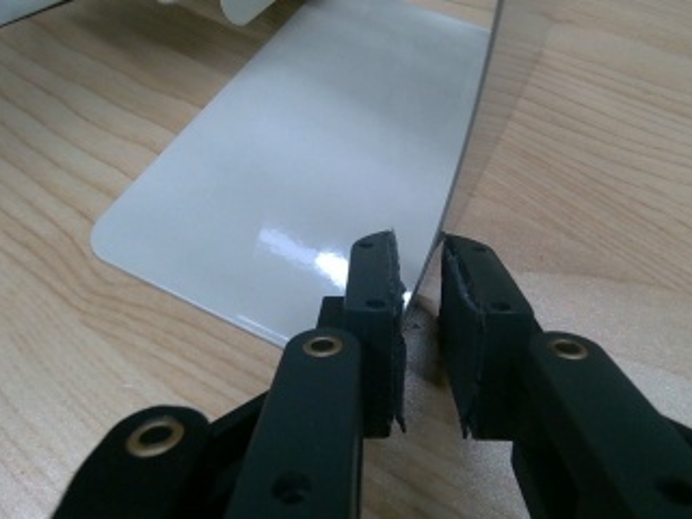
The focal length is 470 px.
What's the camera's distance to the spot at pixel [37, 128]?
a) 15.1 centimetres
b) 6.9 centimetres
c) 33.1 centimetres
a

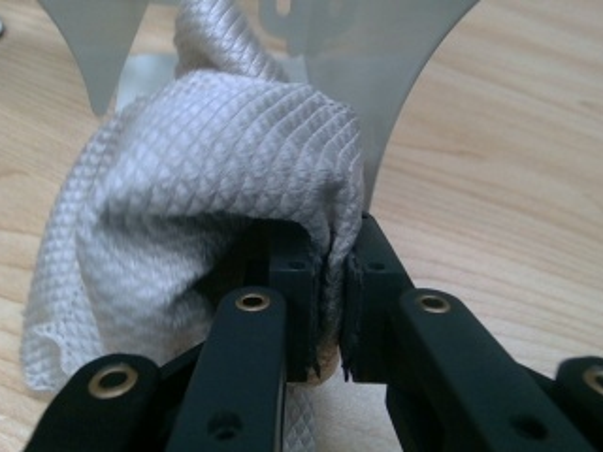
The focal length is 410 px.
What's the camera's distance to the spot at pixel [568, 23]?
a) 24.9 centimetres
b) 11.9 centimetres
a

